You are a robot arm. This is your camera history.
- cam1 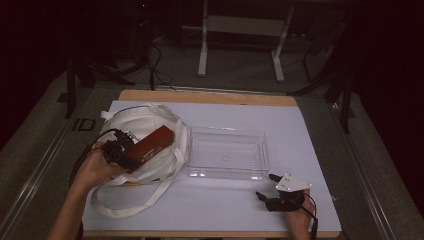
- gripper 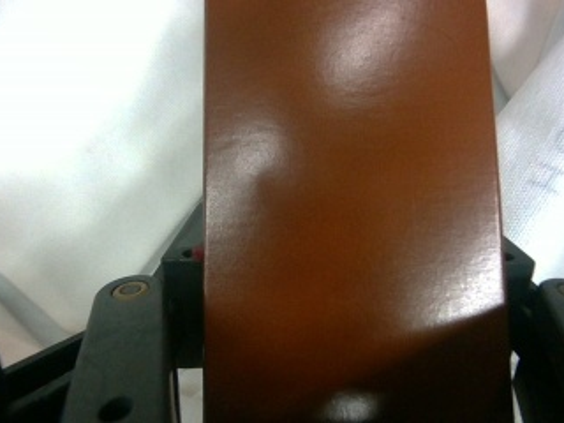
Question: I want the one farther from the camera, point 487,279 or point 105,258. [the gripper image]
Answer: I'd go with point 105,258.

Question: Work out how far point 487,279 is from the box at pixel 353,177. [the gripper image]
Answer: Around 0.031 m.

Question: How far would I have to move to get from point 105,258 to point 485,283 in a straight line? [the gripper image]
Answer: ~0.141 m

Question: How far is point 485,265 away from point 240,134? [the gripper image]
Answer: Best guess: 0.053 m.

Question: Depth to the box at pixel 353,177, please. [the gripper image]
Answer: It's about 0.073 m away.

